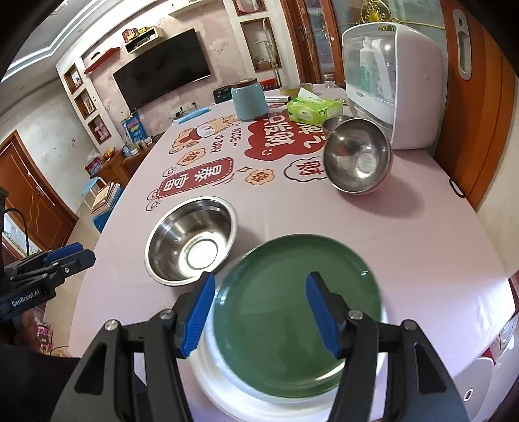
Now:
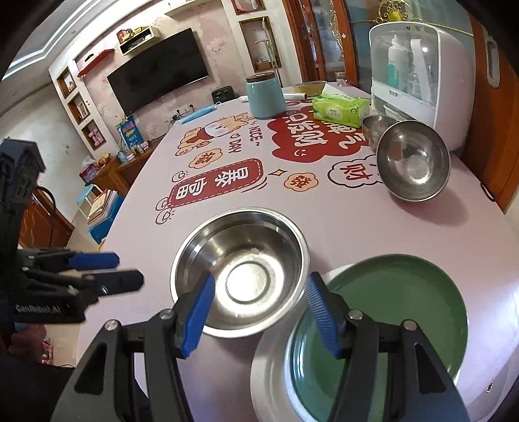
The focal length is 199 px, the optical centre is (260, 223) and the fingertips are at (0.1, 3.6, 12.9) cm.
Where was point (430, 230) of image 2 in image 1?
[371, 221]
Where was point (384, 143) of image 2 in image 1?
[330, 141]
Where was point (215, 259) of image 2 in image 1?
[180, 237]
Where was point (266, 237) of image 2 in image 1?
[217, 220]
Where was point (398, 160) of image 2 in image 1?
[344, 156]
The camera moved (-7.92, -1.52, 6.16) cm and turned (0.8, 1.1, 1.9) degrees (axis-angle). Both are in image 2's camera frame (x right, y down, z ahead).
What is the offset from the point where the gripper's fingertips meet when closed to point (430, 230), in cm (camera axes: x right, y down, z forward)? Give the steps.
Same point in image 1: (371, 221)
Lens distortion: too large to triangulate
Depth by eye ≈ 20.2 cm
Right of the camera ≈ 23.8 cm
Down from the camera ≈ 1.0 cm
From the fingertips = (right, down, depth) - fingertips = (23.8, 1.0, 20.2) - (0.1, 3.6, 12.9) = (23.7, -2.6, 7.3) cm
Between the fingers? no
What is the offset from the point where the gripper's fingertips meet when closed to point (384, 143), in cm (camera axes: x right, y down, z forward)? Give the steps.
Same point in image 1: (330, 141)
Lens distortion: too large to triangulate
Depth by eye ≈ 23.9 cm
Right of the camera ≈ 18.7 cm
Down from the camera ≈ -12.1 cm
From the fingertips = (right, down, depth) - fingertips = (18.7, -12.1, 23.9) - (0.1, 3.6, 12.9) = (18.6, -15.7, 11.0) cm
Between the fingers? no
